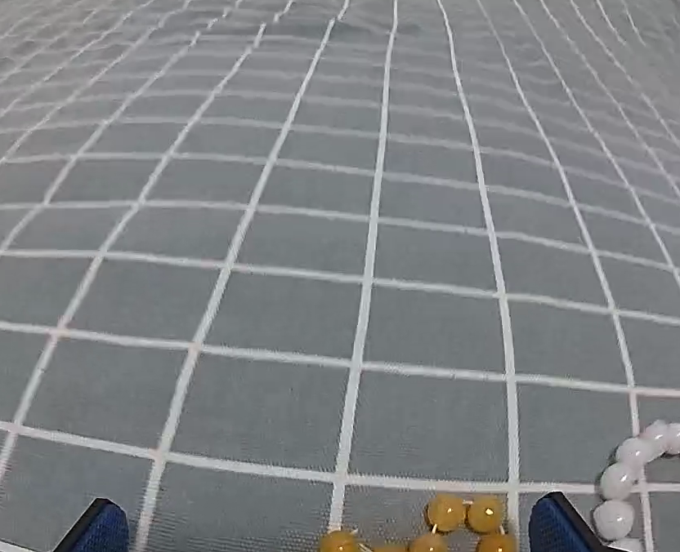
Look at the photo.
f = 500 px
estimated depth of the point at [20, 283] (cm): 16.3
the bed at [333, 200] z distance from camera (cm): 21.0
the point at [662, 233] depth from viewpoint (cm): 23.1
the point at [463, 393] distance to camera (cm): 14.6
